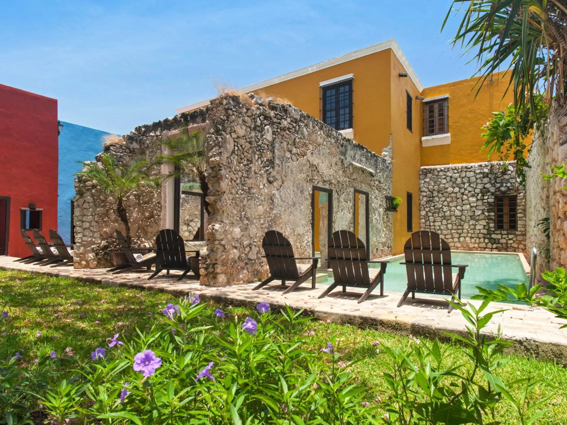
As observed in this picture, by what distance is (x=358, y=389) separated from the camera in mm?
1045

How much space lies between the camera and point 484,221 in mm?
13990

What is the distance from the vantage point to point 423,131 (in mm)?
15615

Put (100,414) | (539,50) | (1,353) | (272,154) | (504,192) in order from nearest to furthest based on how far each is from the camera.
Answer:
(100,414)
(1,353)
(539,50)
(272,154)
(504,192)

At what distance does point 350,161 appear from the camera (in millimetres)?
9475

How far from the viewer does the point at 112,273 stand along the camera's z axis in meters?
7.12

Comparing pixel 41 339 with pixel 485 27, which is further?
pixel 485 27

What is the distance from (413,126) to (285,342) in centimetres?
1492

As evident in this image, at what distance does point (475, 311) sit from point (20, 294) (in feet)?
20.1

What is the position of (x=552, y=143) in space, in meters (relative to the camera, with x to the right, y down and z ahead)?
(3.68, -0.94, 4.74)

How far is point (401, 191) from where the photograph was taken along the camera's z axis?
13.4 metres

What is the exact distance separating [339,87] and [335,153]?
19.0 ft

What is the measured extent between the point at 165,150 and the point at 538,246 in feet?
26.4

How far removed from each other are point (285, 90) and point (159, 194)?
28.5ft

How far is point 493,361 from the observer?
112cm

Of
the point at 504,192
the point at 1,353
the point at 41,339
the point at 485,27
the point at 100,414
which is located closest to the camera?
the point at 100,414

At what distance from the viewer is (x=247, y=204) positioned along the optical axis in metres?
6.05

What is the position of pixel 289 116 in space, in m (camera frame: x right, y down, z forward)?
(0.13, -1.95, 7.06)

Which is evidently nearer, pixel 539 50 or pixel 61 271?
pixel 539 50

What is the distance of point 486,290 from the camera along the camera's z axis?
3.18ft

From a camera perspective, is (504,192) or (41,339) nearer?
(41,339)

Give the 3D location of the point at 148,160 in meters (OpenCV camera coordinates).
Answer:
(-3.24, -1.26, 8.40)

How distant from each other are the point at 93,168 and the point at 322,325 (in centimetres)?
679
